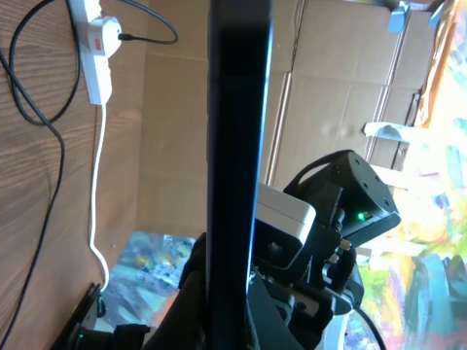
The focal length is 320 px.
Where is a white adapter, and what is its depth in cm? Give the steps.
Pixel: (98, 28)
Opposite edges: (80, 53), (119, 46)
Apparent span = sqrt((119 - 80)**2 + (53 - 46)**2) = 40 px
True span ~ 6.4 cm
Distance from the camera = focal length * true span / apparent span = 320 * 6.4 / 40 = 51.2 cm
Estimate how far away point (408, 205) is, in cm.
107.5
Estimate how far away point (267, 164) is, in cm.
103.6
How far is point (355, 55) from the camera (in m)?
0.922
